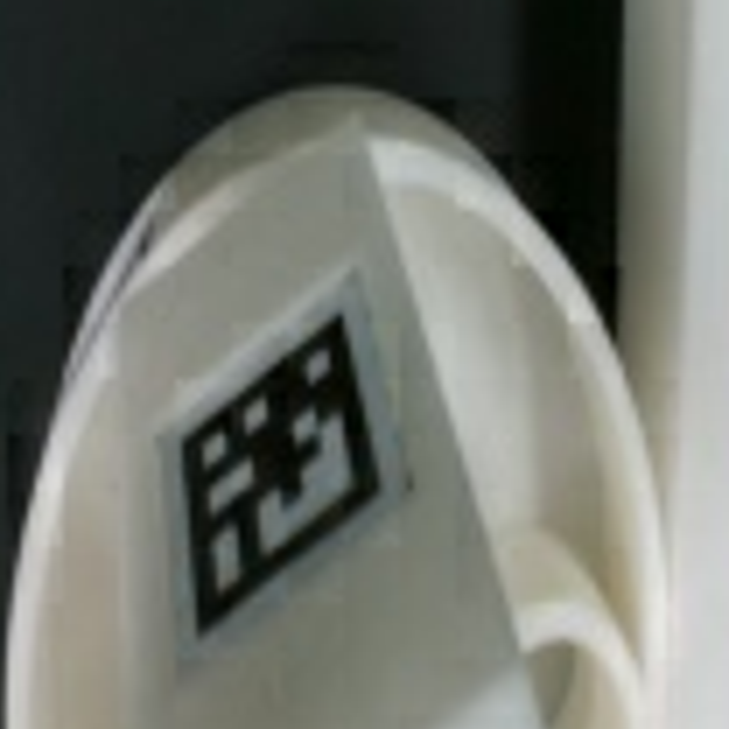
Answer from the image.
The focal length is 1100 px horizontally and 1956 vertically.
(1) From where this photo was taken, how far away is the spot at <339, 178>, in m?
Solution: 0.138 meters
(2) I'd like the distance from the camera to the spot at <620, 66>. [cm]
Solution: 18.9 centimeters
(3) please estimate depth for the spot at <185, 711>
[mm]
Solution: 103 millimeters
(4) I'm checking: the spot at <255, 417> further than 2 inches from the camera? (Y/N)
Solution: Y
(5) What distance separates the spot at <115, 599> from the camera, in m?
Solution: 0.186 meters
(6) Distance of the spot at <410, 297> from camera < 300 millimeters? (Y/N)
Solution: Y
